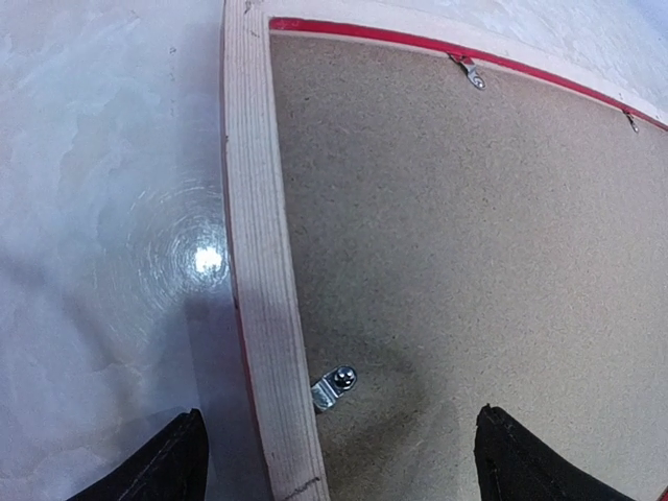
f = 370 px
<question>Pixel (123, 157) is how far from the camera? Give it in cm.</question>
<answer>10.1 cm</answer>
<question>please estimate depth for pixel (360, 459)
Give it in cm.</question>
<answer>10.1 cm</answer>
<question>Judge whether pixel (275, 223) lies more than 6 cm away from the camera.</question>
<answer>yes</answer>
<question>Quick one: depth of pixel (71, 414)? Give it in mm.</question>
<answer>84 mm</answer>
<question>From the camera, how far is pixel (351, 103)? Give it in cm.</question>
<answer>12.1 cm</answer>
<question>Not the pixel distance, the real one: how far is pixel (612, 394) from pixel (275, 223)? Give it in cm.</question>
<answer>18.7 cm</answer>
